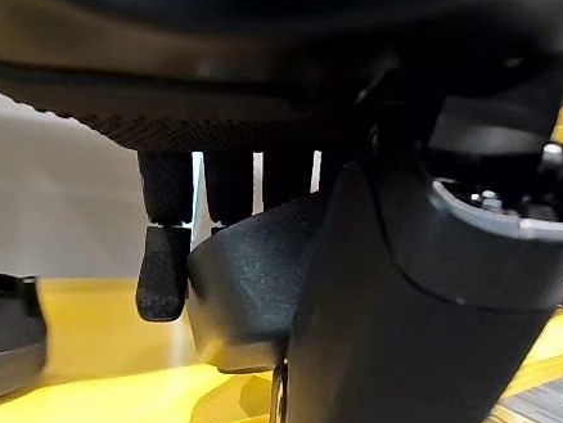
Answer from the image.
Question: Could you figure out which of point [229, 346] and point [259, 88] is farther away?
Answer: point [229, 346]

Question: please estimate depth for point [496, 153]
Roughly is fine. Say it as you would aloud.
Answer: six centimetres

Question: Calculate the distance from point [162, 55] to point [459, 311]. Roughly is fine. Say it as you would aloud.
Answer: six centimetres

Question: How far away from the viewer does point [323, 247] sit? Roughly is fine. Say it as you would aloud.
Answer: eight centimetres

Question: What's the depth to point [459, 311]? Roughly is fine. Say it as you would aloud.
Answer: seven centimetres

Question: At what distance from the camera does point [162, 55] appear? Roughly is fine. Say it as you would aloud.
Answer: six centimetres

Question: Point [360, 202] is how far from the camera? Roughly is fine. Say it as you would aloud.
Answer: seven centimetres

